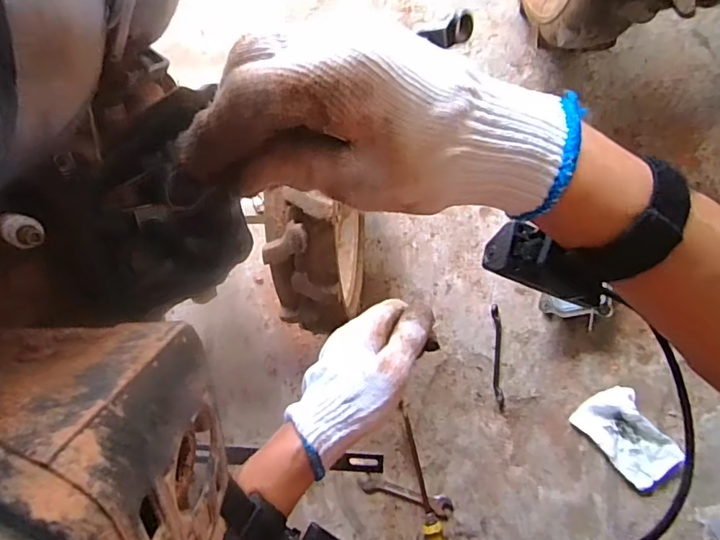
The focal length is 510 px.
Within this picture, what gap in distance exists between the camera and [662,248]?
0.755ft

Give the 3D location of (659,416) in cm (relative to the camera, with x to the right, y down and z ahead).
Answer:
(46.1, 22.5, 78.5)

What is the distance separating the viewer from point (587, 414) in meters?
0.773

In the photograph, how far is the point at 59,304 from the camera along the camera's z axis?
0.249 meters

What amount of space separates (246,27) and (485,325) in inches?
27.01

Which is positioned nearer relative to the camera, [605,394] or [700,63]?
[605,394]

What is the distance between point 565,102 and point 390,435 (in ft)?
2.110

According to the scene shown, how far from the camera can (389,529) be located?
2.493 feet

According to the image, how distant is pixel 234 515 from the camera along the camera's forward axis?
1.158 ft

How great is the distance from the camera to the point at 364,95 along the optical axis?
0.201 meters

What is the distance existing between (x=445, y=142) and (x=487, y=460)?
68.0 cm

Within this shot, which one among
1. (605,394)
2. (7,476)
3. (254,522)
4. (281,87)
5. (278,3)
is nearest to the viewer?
(7,476)

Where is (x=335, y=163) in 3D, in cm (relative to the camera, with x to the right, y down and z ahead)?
(-1.1, -4.8, 23.2)

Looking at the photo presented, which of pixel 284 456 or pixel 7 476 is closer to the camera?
pixel 7 476

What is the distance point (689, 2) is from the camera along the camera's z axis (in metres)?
1.018

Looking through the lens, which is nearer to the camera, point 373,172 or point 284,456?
point 373,172

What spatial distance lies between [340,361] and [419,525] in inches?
18.27

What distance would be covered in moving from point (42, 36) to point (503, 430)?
0.790 meters

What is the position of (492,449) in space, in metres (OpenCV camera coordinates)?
(0.202, 0.274, 0.783)

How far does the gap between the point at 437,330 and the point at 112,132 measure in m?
0.667

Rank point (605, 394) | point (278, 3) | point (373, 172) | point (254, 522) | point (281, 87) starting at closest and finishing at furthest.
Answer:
1. point (281, 87)
2. point (373, 172)
3. point (254, 522)
4. point (605, 394)
5. point (278, 3)

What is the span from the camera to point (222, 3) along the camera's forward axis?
954 mm

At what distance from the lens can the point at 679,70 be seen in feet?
3.249
